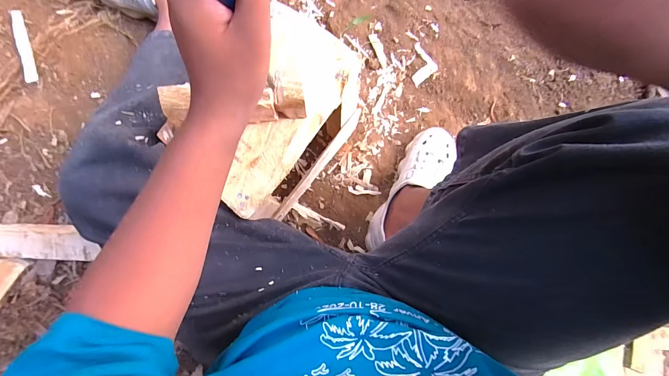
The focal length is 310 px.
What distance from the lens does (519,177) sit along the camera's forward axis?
0.856 feet

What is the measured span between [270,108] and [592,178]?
1.049 feet

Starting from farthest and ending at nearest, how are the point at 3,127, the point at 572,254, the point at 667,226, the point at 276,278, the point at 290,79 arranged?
the point at 3,127 → the point at 276,278 → the point at 290,79 → the point at 572,254 → the point at 667,226

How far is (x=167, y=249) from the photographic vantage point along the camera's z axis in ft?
0.816

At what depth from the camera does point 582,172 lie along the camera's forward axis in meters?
0.222

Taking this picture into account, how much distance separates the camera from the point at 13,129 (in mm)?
594

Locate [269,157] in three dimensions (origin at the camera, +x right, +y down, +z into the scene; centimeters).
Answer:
(-8.5, -4.0, 40.9)

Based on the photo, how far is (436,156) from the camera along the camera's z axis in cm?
60.9

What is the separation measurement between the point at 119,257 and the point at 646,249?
14.71 inches

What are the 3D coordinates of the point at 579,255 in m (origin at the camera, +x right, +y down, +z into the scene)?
(0.192, 0.053, 0.244)

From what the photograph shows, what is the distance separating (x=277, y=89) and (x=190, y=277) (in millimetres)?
239

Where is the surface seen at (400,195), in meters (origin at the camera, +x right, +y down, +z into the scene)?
(0.120, 0.013, 0.569)

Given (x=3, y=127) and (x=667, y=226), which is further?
(x=3, y=127)

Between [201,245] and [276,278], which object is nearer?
[201,245]

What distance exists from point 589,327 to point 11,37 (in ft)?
3.378

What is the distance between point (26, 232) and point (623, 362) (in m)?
1.142

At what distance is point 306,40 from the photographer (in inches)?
17.33

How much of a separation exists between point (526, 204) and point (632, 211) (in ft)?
0.222

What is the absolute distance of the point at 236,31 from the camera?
215 mm

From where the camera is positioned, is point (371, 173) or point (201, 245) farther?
point (371, 173)

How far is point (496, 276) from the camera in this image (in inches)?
11.52

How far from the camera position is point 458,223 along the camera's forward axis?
1.019 ft

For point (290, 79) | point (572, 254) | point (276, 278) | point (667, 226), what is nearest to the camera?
point (667, 226)
